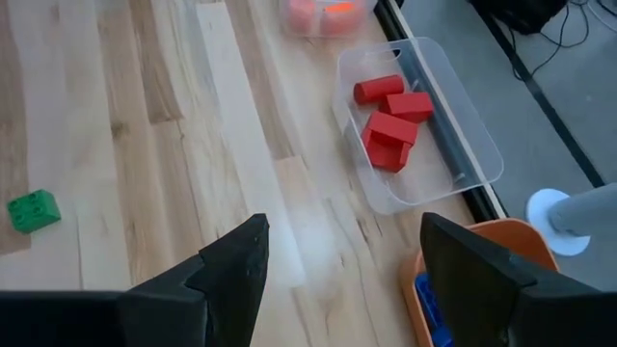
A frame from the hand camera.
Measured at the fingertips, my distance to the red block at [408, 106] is 13.2 in.
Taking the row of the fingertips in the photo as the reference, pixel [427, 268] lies below it.
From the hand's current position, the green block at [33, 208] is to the left.
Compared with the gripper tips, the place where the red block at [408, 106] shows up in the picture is higher.
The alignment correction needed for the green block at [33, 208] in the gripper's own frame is 11.4 in to the left and 3.2 in down.
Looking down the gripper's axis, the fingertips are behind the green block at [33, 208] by 7.1 in.
